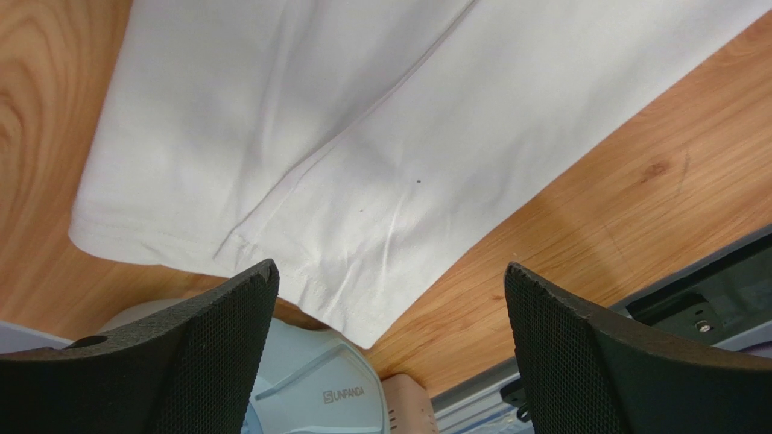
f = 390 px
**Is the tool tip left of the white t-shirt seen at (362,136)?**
no

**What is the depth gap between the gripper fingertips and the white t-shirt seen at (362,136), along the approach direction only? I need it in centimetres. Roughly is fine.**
7

